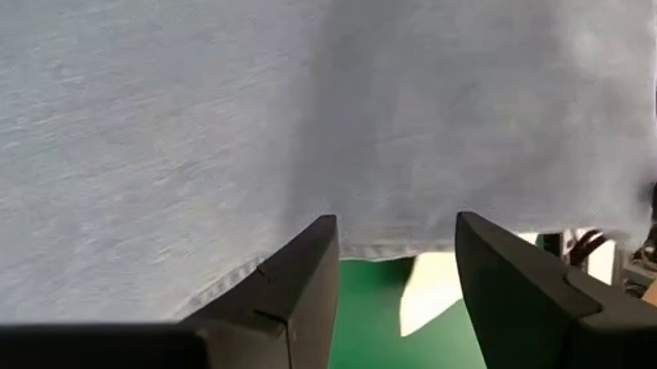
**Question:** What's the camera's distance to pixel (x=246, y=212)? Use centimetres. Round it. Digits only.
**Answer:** 21

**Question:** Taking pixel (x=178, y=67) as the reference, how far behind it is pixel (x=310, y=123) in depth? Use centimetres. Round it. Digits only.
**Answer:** 4

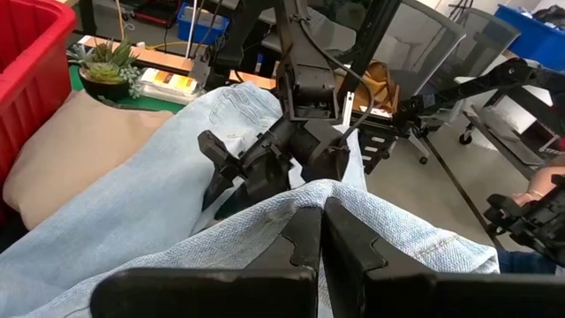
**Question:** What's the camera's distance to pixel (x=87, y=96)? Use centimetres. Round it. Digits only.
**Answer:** 49

